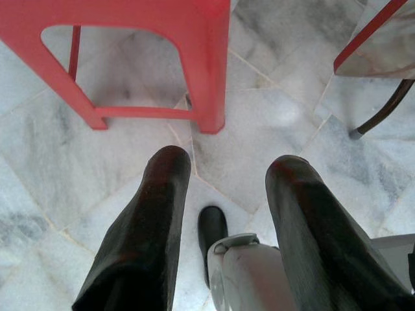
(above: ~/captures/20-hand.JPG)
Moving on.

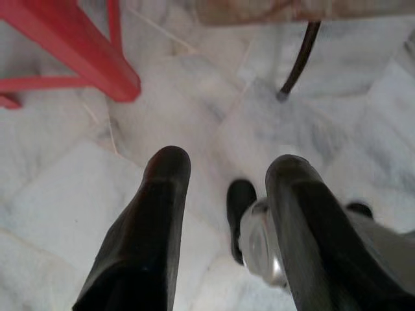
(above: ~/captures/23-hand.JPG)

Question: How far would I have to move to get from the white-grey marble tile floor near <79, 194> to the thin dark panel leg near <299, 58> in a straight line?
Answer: approx. 22.8 inches

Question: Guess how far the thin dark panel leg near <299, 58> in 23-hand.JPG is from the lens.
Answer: approx. 20.6 inches

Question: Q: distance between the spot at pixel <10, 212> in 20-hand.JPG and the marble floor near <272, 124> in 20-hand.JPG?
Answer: approx. 26.7 inches

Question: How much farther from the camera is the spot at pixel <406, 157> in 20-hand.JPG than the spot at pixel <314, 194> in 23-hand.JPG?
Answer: 23.9 inches

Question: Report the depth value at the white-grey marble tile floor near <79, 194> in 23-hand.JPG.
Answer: approx. 24.6 inches

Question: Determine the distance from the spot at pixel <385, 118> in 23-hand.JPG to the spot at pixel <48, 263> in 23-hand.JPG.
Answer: approx. 35.0 inches

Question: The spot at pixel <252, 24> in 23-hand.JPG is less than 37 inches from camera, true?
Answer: yep

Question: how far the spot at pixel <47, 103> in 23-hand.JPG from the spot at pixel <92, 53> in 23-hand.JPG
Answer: approx. 11.6 inches

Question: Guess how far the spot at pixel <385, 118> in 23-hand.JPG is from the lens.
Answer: approx. 25.4 inches

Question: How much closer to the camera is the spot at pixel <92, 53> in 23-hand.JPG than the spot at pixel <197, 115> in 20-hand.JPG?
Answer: 4.4 inches

